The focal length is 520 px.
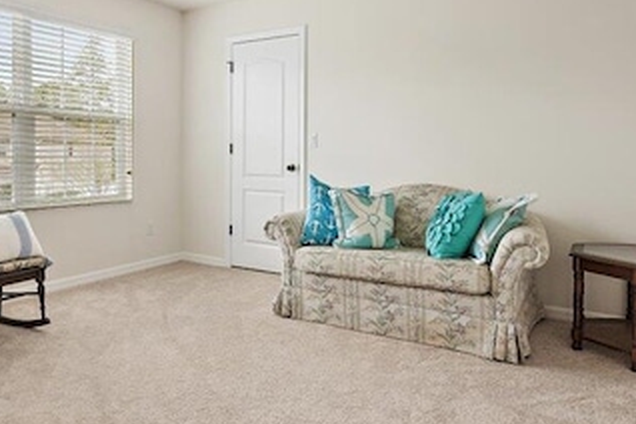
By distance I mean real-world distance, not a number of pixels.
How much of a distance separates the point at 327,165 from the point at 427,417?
102 inches

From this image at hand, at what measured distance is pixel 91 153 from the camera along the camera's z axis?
174 inches

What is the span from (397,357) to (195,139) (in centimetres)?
321

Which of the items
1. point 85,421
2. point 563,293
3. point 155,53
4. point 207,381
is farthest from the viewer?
point 155,53

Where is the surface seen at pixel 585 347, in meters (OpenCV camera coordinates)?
(1.51, 0.75, 3.16)

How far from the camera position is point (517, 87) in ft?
12.2

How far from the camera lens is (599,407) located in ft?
7.95

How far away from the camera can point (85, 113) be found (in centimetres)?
430

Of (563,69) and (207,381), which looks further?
(563,69)

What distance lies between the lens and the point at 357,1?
4.26 metres

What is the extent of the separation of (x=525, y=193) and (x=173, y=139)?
333 centimetres

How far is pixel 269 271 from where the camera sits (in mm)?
4926

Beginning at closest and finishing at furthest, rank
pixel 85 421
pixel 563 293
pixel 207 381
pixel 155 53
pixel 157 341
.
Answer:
pixel 85 421 < pixel 207 381 < pixel 157 341 < pixel 563 293 < pixel 155 53

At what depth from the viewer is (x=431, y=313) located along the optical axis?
10.3ft

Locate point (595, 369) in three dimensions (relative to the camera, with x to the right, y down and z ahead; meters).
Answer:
(1.40, 0.78, 2.84)

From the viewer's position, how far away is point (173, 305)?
3857 millimetres

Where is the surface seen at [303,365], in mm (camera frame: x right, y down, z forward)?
(-91, 791, 2851)

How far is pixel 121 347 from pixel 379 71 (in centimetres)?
281

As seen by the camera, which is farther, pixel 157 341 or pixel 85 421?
pixel 157 341

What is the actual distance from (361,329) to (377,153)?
60.3 inches

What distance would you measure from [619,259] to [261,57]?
10.8ft

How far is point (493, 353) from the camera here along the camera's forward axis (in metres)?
2.94

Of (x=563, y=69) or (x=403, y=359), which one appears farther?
(x=563, y=69)
